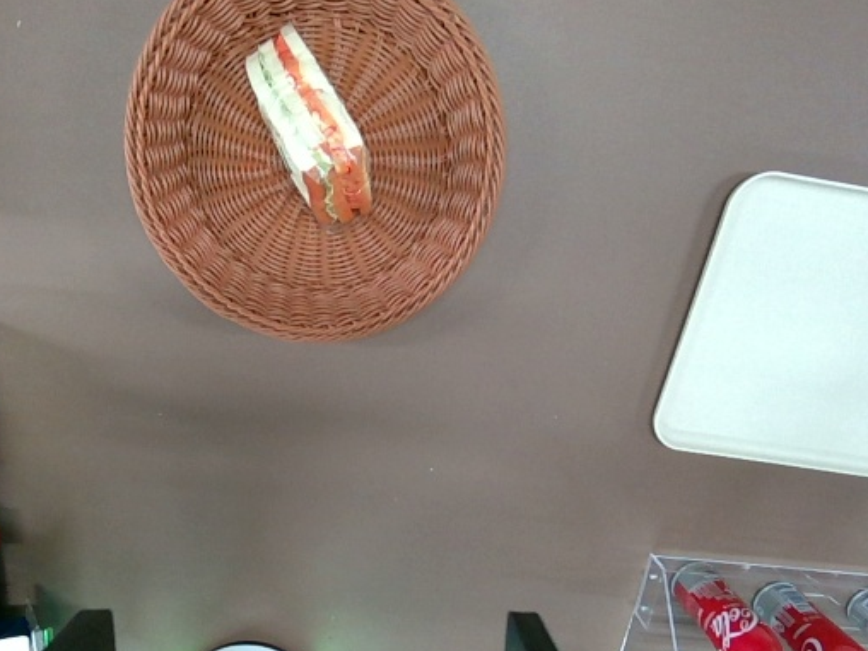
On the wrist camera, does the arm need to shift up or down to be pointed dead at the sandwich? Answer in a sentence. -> Move up in the image.
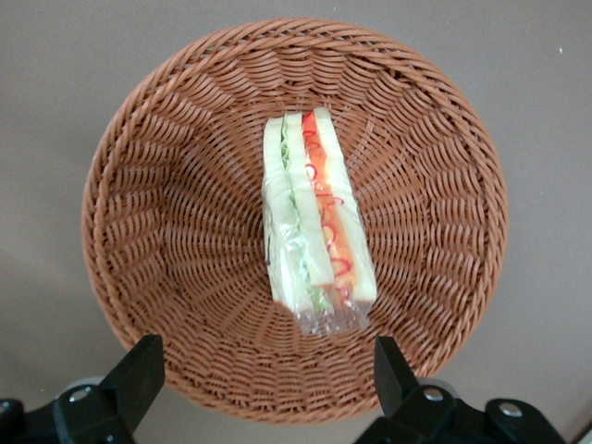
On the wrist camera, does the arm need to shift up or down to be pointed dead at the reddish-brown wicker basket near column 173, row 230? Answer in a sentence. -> Move up in the image.
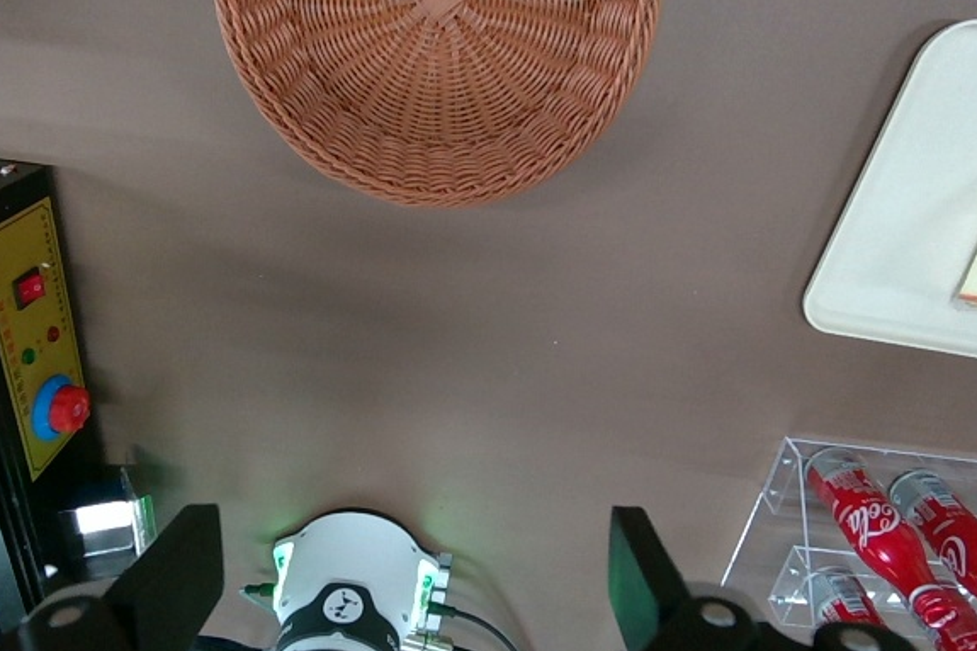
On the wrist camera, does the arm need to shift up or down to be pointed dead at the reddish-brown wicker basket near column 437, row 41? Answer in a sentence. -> Move up in the image.
